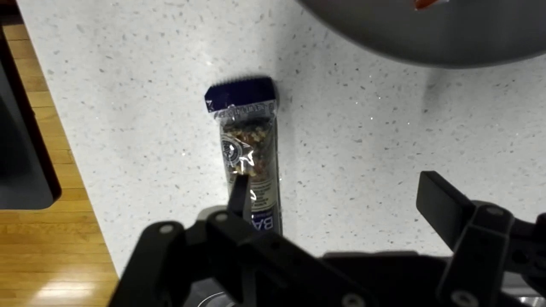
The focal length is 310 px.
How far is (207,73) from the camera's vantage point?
0.658ft

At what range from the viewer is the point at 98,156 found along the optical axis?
230 millimetres

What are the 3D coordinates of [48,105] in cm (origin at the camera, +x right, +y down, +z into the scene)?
(-84.1, -16.3, 115.4)

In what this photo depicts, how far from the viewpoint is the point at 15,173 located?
0.335 metres

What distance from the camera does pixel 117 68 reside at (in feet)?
0.661

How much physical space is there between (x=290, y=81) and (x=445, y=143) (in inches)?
4.50

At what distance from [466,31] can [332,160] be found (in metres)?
0.110

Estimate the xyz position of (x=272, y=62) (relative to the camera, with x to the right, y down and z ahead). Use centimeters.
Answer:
(-0.2, -5.5, 19.6)

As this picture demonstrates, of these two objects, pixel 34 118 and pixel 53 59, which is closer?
pixel 53 59

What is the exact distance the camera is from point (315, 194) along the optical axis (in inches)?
9.30

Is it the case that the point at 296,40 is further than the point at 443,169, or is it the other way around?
the point at 443,169

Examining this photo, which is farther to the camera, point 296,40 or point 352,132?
point 352,132

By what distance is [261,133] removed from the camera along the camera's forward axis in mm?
202

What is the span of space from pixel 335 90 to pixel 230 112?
0.228 feet

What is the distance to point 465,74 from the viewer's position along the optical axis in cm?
19.4

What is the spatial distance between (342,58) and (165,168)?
14.8 cm

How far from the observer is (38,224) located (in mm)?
1450

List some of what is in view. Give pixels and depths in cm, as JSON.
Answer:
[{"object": "nut bar", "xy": [251, 149], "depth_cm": 20.3}]
